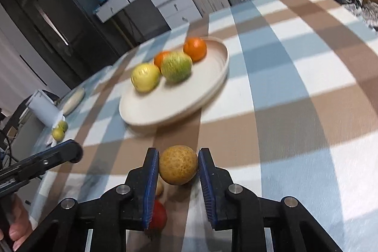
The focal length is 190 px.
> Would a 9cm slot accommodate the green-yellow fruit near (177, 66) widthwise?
yes
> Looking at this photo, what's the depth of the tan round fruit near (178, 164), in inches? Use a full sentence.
The distance between the lens and the tan round fruit near (178, 164) is 4.8in.
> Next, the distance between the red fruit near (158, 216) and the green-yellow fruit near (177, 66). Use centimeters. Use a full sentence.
The segment joining the red fruit near (158, 216) and the green-yellow fruit near (177, 66) has a length of 20.3cm.
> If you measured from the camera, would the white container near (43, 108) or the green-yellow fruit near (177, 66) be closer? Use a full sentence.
Looking at the white container near (43, 108) and the green-yellow fruit near (177, 66), what sits nearer the lens is the green-yellow fruit.
